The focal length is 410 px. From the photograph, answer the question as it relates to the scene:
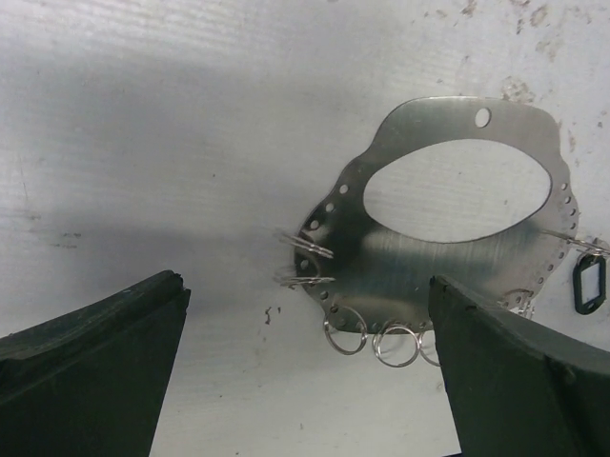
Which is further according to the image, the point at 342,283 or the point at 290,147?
the point at 342,283

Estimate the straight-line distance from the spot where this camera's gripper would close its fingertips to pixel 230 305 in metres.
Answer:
0.04

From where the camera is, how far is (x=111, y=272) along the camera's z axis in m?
0.15

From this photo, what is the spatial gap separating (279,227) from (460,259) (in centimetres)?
10.2

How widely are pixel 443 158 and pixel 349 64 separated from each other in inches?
2.48

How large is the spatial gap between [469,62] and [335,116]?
6.6 centimetres

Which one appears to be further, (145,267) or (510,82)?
(510,82)

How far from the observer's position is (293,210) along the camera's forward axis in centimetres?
16.9

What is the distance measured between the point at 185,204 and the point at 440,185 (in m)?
0.12

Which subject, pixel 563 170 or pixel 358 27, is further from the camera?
pixel 563 170

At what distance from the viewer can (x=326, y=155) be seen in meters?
0.17

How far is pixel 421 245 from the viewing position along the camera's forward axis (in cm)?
19.9

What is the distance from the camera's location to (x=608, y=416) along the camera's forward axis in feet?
0.17

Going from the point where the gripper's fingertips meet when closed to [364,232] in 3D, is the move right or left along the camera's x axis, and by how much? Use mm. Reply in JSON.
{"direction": "right", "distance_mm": 27}

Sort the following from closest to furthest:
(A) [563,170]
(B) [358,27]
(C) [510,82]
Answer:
(B) [358,27]
(C) [510,82]
(A) [563,170]

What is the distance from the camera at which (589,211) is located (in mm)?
236

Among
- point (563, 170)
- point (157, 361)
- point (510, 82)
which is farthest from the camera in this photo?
point (563, 170)

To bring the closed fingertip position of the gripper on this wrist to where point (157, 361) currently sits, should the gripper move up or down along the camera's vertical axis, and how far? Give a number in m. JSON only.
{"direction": "down", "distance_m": 0.021}

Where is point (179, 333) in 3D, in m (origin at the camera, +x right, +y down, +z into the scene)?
(-0.043, 0.036, 0.143)

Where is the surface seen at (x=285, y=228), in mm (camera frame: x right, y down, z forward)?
(-8, 0, 171)

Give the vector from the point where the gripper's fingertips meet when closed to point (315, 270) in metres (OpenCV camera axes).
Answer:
(0.005, 0.000, 0.033)

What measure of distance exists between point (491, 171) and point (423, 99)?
0.06 meters

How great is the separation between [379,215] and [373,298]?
42 mm

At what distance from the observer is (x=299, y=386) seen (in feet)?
0.66

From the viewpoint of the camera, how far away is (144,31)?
0.429ft

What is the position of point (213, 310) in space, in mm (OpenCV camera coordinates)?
(-38, 34, 172)

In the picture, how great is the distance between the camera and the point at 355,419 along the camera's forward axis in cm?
22.5
